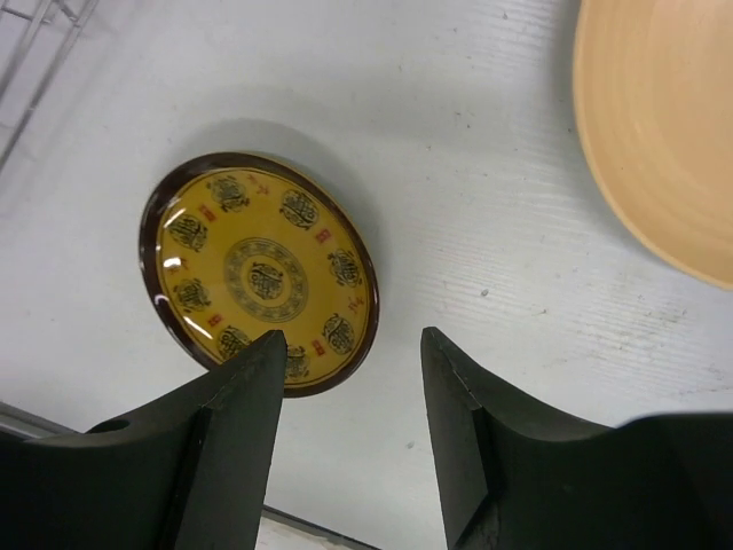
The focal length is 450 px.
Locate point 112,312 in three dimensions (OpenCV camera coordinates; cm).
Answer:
(-18.5, 2.4, 32.4)

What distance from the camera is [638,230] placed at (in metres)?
0.18

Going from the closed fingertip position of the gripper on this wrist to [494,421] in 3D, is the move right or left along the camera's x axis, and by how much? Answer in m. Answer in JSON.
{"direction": "right", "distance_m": 0.025}

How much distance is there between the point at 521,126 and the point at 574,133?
0.02 meters

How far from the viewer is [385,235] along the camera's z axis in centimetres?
24.4

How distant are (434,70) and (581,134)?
7.3cm

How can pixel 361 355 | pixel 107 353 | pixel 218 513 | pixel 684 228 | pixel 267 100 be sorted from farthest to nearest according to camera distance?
pixel 107 353, pixel 361 355, pixel 267 100, pixel 684 228, pixel 218 513

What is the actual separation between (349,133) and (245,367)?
6.08 inches

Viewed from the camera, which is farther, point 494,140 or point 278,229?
point 278,229

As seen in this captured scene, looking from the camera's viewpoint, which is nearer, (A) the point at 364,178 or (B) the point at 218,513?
(B) the point at 218,513

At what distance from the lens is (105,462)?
4.8 centimetres

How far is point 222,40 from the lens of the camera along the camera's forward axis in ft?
0.74

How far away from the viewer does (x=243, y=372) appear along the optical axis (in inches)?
4.00

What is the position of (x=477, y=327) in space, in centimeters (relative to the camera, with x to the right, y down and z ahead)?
(6.0, 2.7, 25.2)

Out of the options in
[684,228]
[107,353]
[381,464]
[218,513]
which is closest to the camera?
[218,513]

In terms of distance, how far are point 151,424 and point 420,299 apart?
19.2 centimetres

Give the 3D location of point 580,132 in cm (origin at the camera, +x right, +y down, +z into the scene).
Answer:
(8.1, -5.6, 17.2)

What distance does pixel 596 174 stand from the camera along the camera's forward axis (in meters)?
0.17

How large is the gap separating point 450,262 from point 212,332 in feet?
0.52

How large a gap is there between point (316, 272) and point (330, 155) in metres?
0.06

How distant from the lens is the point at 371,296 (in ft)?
0.78

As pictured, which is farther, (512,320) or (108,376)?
(108,376)

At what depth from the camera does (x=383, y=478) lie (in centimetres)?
32.0

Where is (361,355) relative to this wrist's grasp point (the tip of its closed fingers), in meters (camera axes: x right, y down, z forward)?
(0.001, 0.024, 0.104)

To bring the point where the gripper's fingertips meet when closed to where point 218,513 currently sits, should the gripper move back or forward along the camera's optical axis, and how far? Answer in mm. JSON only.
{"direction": "back", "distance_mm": 69}

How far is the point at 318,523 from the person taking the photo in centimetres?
35.9

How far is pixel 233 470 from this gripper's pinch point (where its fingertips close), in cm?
6.6
